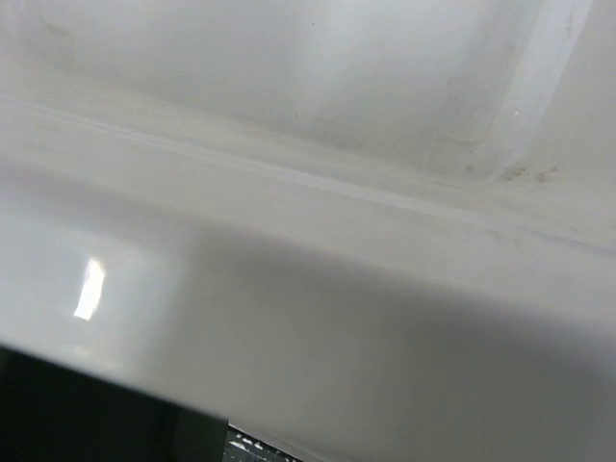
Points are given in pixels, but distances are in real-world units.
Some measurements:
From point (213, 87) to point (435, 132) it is 0.124 metres.
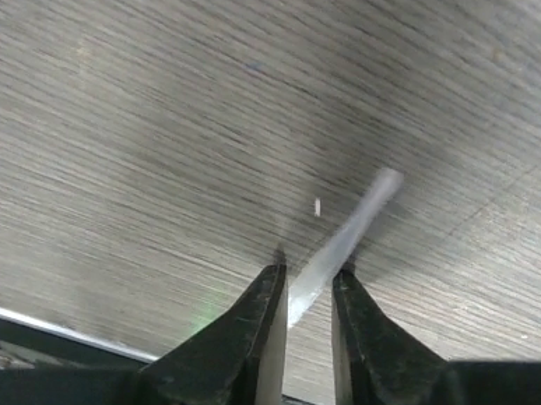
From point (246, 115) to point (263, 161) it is 0.013 metres.
